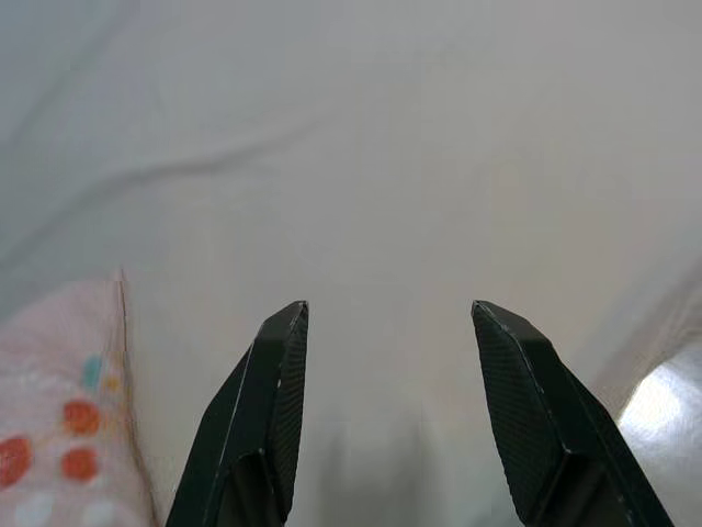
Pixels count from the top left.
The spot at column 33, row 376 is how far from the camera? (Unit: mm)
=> 381
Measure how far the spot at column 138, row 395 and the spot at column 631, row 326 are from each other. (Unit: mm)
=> 371
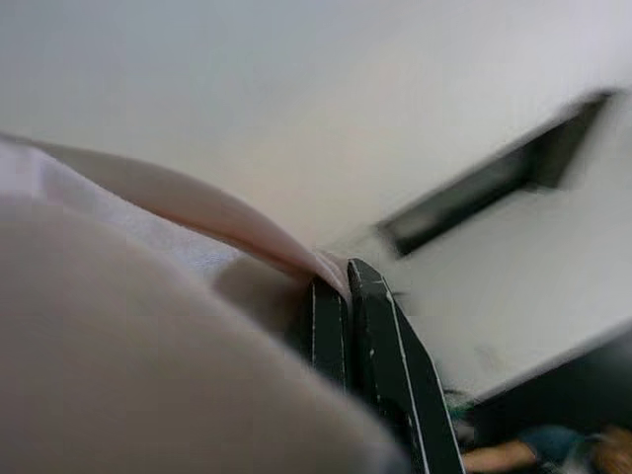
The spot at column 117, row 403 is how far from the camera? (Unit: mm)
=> 112
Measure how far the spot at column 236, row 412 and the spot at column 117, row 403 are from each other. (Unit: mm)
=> 35
